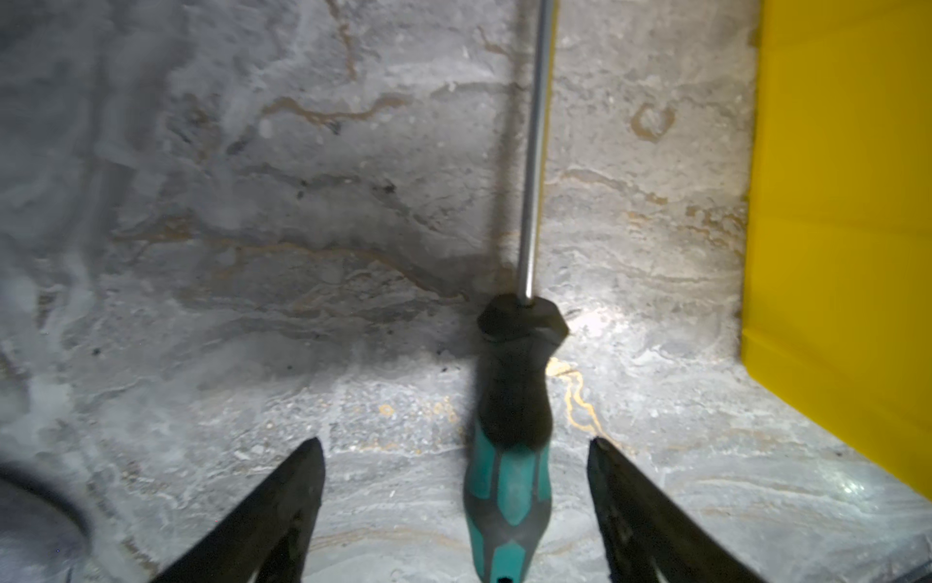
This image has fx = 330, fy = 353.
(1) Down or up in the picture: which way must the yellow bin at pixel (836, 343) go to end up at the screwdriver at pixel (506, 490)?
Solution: down
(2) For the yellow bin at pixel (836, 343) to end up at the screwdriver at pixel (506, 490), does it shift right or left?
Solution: left
